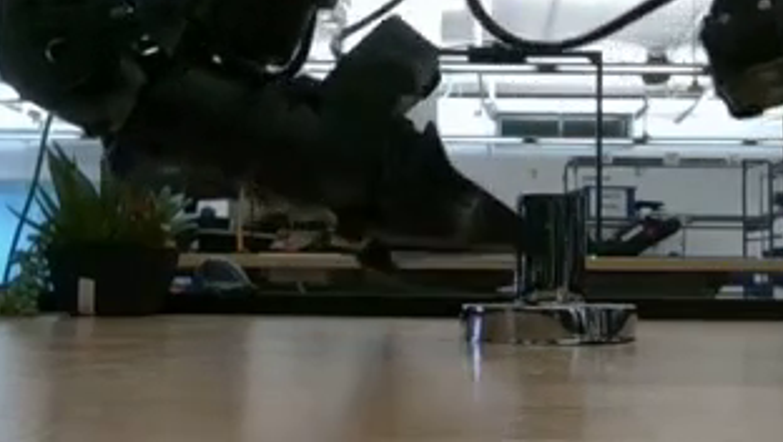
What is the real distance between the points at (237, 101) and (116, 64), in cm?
5.9
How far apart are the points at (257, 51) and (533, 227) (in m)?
0.168
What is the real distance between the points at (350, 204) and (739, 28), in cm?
21.2
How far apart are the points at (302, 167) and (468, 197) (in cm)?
8.1
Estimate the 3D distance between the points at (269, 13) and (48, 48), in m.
0.102
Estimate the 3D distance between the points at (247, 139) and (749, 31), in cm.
23.7
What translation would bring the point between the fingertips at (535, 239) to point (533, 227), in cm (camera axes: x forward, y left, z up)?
-0.5, 0.1, 0.7
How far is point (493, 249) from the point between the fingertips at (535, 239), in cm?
2.2
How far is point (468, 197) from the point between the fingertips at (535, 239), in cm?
4.2
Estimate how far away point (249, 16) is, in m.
0.408
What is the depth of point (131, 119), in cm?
40.4
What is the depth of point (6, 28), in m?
0.385
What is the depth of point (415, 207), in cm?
39.4
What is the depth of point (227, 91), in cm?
40.1
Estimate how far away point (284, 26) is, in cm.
42.1
